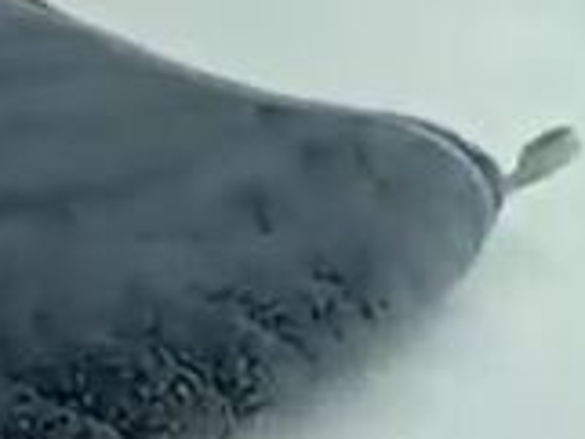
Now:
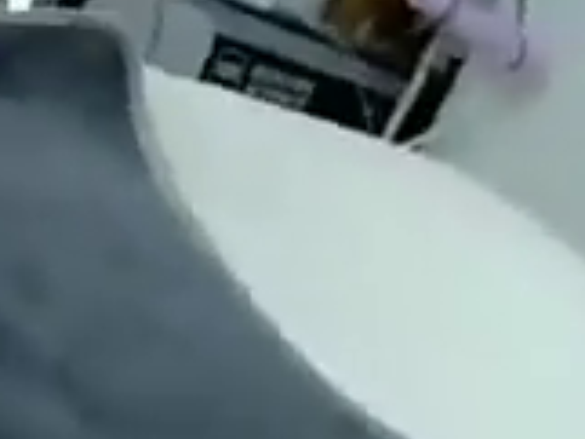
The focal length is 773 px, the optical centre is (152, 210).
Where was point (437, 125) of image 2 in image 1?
out of view
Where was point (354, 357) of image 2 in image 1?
[275, 66]
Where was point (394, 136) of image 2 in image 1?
out of view
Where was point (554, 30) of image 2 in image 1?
out of view
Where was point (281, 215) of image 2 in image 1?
out of view
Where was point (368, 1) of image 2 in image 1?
out of view
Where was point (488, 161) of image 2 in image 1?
out of view
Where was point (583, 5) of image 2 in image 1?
out of view
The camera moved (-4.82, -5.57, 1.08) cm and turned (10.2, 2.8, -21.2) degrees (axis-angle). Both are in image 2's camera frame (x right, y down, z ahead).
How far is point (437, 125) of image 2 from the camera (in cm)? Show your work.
In image 1: out of view, so can't triangulate
Depth by eye ≈ 279.5 cm
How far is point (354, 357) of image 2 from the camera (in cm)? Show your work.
In image 1: (275, 66)
Lens distortion: too large to triangulate
Depth by eye ≈ 37.3 cm
